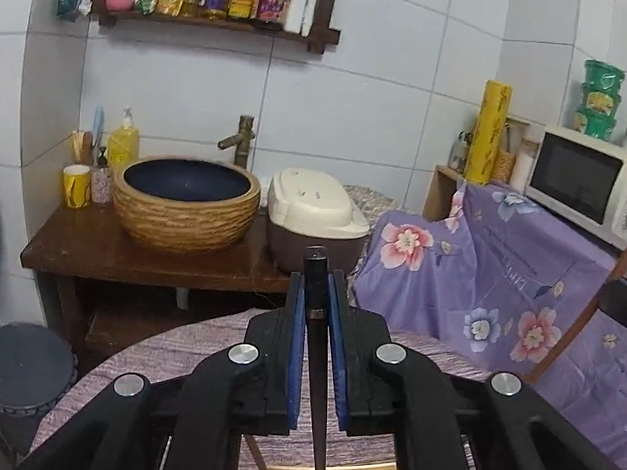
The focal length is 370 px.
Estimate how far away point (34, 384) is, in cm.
57.0
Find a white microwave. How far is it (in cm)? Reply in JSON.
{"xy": [610, 189], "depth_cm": 75.0}
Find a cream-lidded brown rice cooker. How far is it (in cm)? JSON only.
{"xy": [311, 209], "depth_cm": 77.5}
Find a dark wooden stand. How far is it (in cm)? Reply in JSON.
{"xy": [82, 247], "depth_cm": 73.9}
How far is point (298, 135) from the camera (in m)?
1.22
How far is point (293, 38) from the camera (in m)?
1.02
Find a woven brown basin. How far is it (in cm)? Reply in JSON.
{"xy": [173, 203], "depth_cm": 74.0}
